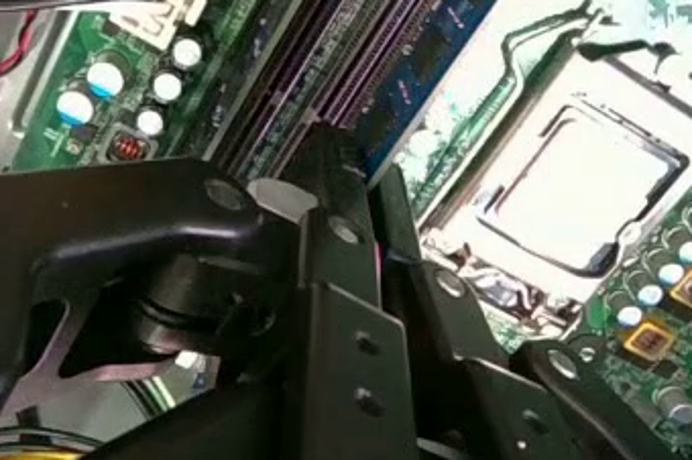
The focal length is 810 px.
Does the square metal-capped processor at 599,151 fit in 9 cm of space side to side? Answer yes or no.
yes
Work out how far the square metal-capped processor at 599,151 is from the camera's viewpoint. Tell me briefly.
Approximately 18.4 cm.
